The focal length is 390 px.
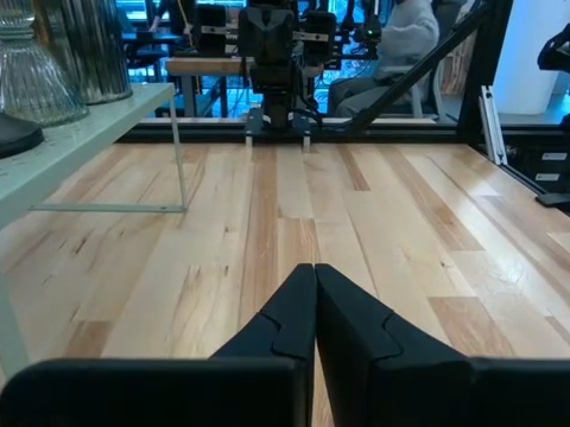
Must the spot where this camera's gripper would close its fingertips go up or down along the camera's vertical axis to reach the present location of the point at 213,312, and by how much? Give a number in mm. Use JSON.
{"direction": "down", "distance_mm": 62}

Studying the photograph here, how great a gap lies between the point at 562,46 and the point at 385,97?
1.502 ft

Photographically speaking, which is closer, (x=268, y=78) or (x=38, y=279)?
(x=38, y=279)

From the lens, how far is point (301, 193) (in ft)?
1.736

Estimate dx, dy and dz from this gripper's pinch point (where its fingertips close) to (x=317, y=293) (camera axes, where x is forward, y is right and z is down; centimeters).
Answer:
(-2.3, -0.1, -0.2)

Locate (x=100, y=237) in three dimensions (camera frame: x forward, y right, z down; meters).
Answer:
(0.419, -0.203, 0.027)

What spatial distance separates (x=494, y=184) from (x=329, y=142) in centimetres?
29.3

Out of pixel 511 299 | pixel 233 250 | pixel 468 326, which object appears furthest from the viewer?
pixel 233 250

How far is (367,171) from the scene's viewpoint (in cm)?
60.9

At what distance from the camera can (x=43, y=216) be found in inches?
18.16

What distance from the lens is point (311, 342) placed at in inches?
2.54

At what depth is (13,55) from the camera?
24.9 centimetres

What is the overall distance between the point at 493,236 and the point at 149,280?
372 mm

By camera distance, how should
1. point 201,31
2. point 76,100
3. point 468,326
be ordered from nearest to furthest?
point 76,100 → point 468,326 → point 201,31

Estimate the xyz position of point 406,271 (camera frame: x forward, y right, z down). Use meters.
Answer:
(0.374, 0.118, 0.056)

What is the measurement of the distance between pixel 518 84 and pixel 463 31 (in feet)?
12.852

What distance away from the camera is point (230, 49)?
0.530m

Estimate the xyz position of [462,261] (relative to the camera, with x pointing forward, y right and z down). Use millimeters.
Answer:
(390, 180, 49)

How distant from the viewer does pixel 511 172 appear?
610 millimetres

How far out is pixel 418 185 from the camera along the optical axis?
55.9cm

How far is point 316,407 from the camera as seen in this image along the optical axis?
0.795 feet

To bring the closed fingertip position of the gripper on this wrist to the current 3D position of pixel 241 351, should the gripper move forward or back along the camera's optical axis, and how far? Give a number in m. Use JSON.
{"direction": "back", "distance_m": 0.050}

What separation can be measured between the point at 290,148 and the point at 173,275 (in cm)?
39.8

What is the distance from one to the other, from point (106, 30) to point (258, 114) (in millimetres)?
460

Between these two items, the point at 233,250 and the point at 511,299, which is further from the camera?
the point at 233,250

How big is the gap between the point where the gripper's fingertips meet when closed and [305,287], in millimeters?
23

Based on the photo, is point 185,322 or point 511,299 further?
point 511,299
